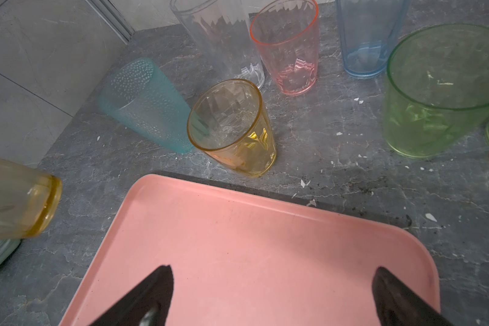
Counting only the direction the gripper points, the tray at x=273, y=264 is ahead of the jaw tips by 8.2 cm.
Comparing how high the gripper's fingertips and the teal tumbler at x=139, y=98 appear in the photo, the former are lower.
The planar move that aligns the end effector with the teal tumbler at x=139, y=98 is 14.2 cm to the left and 4.2 cm up.
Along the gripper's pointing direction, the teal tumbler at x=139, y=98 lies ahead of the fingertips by 16.8 cm.
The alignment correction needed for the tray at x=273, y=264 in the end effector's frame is 0.4 cm to the right and 10.0 cm down.
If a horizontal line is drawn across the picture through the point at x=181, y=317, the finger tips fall above it.
